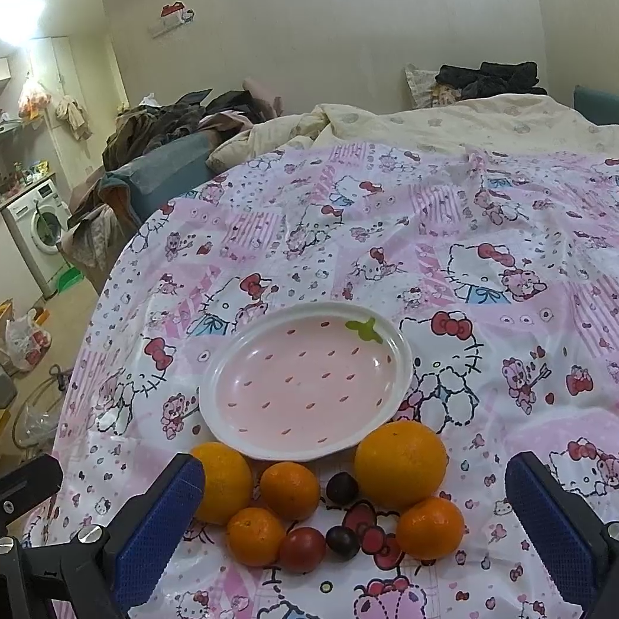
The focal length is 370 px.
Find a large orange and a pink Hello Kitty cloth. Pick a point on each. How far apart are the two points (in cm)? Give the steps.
Large orange: pixel (401, 462), depth ≈ 22.6 cm
Pink Hello Kitty cloth: pixel (575, 318), depth ≈ 32.8 cm
Gap across the image ≈ 22.5 cm
Depth gap = 32.8 - 22.6 = 10.2 cm
Total distance = sqrt(gap across the image^2 + depth gap^2) = sqrt(22.5^2 + 10.2^2) = 24.7 cm
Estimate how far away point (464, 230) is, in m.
0.499
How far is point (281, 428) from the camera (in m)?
0.313
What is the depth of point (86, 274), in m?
0.807
